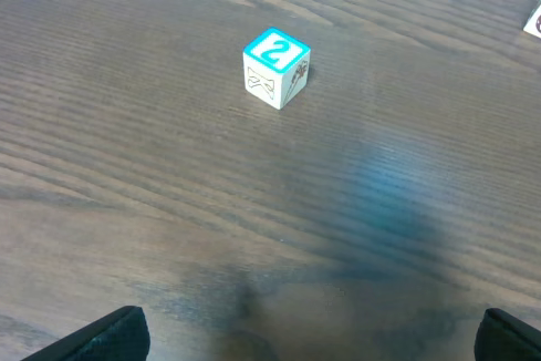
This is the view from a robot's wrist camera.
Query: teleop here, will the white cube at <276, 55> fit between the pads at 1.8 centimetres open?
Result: No.
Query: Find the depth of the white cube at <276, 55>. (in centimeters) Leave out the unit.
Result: 21
